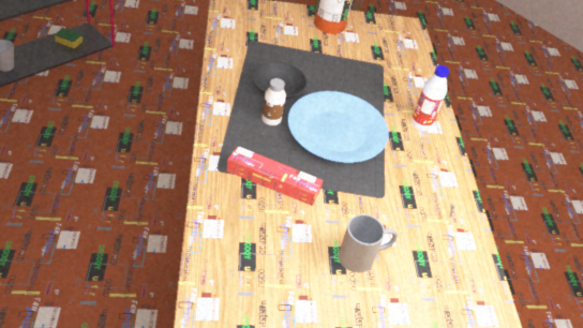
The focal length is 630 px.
Input: I'm trying to figure out if the box near 274,176 or the bowl near 284,72 is closer to the camera. Which?
Output: box
Input: Identify the one closer to the camera: pixel 66,116 or pixel 452,188.
Output: pixel 452,188
Input: How far into the scene is pixel 529,222, counting from the camera in meters? Leave out the unit.
Output: 2.60
Input: distance camera pixel 427,98
[meters] Leave out the unit.
Output: 1.40
Input: How far are pixel 427,98 and the box near 274,176 from each other in meters? Leave out the unit.
Output: 0.41
